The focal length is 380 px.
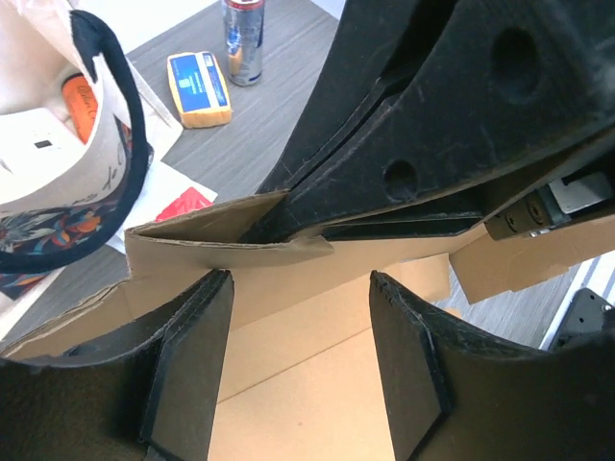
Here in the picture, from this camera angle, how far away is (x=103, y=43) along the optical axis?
10.53 inches

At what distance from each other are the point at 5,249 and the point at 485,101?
0.415 meters

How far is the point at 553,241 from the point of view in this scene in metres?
0.314

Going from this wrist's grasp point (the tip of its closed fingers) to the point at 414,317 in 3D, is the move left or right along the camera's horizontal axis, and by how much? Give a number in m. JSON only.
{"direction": "right", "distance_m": 0.030}

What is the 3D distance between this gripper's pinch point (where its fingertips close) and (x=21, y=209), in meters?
0.215

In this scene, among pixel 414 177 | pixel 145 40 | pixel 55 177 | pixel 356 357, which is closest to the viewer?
pixel 414 177

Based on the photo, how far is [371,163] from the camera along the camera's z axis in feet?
0.249

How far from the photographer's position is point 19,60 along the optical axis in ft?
1.338

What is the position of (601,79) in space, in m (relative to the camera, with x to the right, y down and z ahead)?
(0.027, -0.014, 0.034)

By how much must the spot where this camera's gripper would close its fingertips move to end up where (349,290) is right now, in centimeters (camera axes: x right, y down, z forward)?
(4.8, 4.5, 26.4)

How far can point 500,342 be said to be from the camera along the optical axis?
0.077m

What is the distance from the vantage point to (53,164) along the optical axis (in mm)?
380

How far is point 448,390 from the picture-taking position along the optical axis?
2.68 inches

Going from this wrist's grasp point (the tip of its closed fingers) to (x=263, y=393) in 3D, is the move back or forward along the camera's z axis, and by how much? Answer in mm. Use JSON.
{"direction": "forward", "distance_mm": 203}

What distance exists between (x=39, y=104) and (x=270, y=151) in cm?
29.1

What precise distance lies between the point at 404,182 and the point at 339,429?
1.148 ft

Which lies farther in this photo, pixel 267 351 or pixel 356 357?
pixel 356 357

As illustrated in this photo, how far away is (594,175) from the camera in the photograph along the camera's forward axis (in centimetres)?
7.6

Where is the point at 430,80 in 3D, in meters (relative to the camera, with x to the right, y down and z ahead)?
(0.018, -0.023, 0.055)

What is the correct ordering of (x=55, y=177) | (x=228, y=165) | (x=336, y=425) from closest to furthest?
(x=55, y=177) → (x=336, y=425) → (x=228, y=165)

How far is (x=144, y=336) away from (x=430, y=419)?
62 mm

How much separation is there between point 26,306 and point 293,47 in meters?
0.519

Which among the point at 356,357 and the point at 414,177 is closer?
the point at 414,177

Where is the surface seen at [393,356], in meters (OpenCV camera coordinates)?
(0.024, 0.036, 0.107)

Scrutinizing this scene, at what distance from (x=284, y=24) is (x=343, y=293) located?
48.0cm

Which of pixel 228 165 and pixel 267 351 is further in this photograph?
pixel 228 165

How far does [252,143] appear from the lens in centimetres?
52.6
